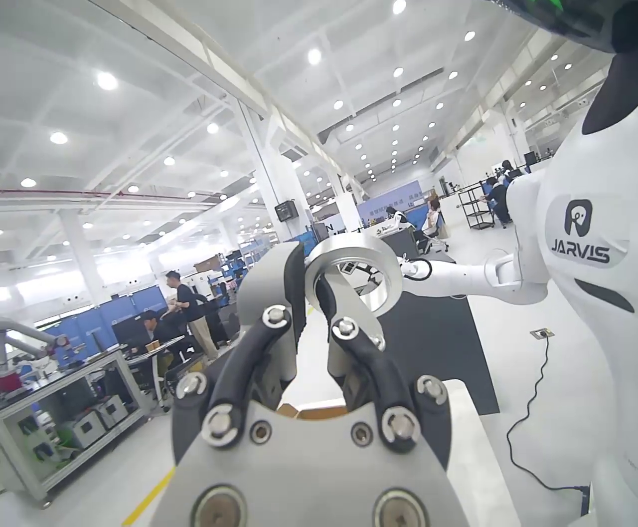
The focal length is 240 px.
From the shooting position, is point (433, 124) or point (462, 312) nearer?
point (462, 312)

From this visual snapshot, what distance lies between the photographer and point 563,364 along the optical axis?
1361 millimetres

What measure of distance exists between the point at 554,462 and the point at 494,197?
221.85 inches

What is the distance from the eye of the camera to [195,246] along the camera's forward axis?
7.77 m

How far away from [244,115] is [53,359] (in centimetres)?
510.0

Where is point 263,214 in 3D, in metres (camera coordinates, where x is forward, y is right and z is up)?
(7.596, -1.522, 1.677)

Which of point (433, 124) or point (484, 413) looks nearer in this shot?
point (484, 413)

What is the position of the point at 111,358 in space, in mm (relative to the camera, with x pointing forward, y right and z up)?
(2602, -2285, -1037)

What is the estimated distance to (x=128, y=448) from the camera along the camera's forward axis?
2267 mm

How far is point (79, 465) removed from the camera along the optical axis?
6.589 feet

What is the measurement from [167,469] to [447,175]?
923.5 cm

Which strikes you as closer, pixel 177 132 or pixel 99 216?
pixel 177 132

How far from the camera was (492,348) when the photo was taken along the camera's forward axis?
71.59 inches

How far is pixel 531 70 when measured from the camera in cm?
571.2

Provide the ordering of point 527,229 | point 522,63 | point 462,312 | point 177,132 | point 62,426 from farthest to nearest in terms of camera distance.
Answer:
point 522,63 > point 177,132 > point 62,426 > point 462,312 > point 527,229

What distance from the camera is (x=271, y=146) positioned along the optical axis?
5153 mm

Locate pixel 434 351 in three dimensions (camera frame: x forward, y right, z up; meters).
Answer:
(1.289, 0.674, -0.460)

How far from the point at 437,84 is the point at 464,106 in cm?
129.8

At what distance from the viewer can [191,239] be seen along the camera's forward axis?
7.71 metres

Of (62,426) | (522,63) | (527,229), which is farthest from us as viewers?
(522,63)

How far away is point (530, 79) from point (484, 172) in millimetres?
2695

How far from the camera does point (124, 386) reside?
2816 millimetres

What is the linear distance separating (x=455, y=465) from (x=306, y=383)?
6.700ft
